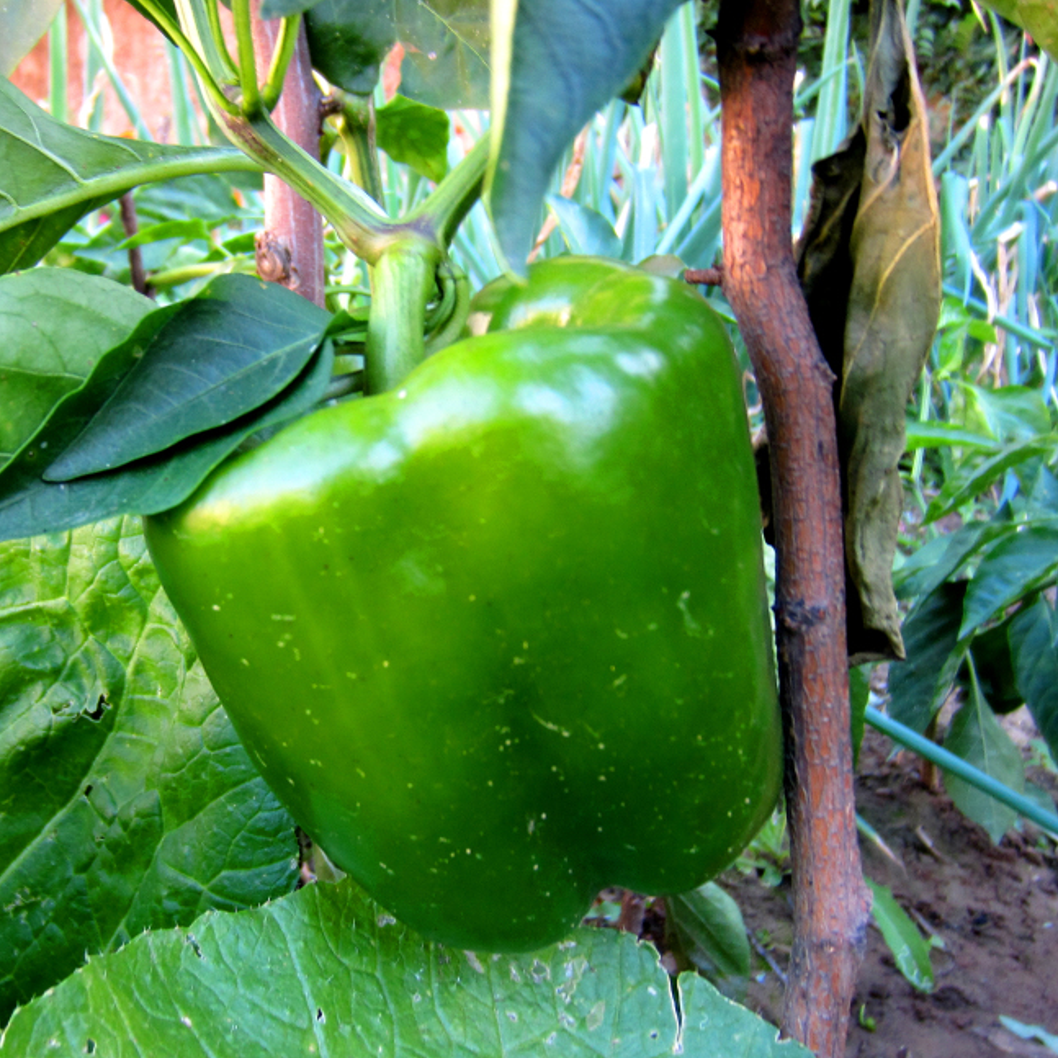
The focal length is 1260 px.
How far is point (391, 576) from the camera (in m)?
0.16
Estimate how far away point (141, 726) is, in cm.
24.3
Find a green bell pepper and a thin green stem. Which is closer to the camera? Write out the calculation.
Green bell pepper: at (506, 615), depth ≈ 16.1 cm
Thin green stem: at (316, 187), depth ≈ 18.5 cm
Compare the depths: 16.1 < 18.5
Answer: green bell pepper
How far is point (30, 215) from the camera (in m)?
0.20
